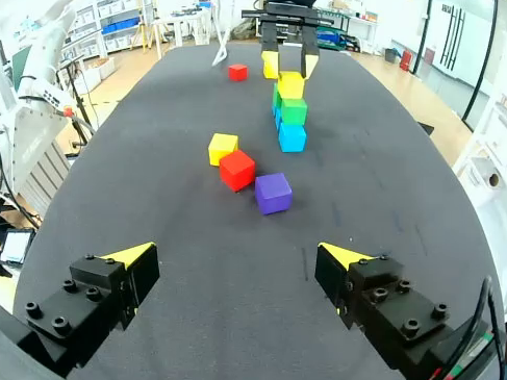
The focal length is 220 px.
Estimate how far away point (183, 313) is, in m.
0.156
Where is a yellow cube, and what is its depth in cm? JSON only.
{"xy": [223, 145], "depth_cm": 26.5}
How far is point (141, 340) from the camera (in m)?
0.132
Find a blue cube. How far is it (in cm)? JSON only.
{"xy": [293, 135], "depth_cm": 28.6}
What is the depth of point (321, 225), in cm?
22.2
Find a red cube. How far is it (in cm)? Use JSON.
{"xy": [236, 166], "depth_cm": 24.0}
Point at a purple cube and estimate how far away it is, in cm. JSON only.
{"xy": [272, 187], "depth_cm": 22.0}
